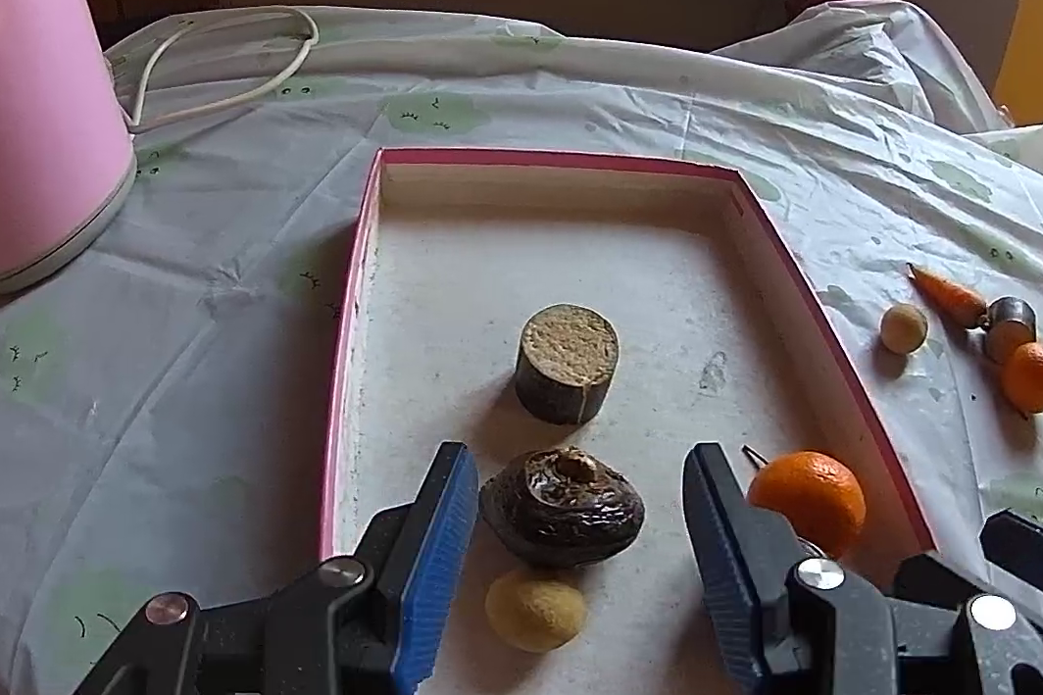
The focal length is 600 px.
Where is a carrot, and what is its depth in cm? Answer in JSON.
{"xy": [948, 292], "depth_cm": 30.5}
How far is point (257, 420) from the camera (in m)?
0.20
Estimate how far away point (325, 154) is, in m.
0.32
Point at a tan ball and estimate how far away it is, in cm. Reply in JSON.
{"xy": [904, 326], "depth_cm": 26.8}
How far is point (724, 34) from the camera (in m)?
1.18
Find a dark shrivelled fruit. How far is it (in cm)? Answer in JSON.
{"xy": [564, 508], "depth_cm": 15.8}
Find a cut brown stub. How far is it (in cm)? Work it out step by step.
Pixel: (569, 364)
Endpoints: (556, 424), (576, 305)
Span in the image = sqrt((576 - 556)^2 + (424 - 305)^2) = 121 px
Real span: about 4.4 cm
Depth = focal length * real span / span in the image = 600 * 4.4 / 121 = 21.8 cm
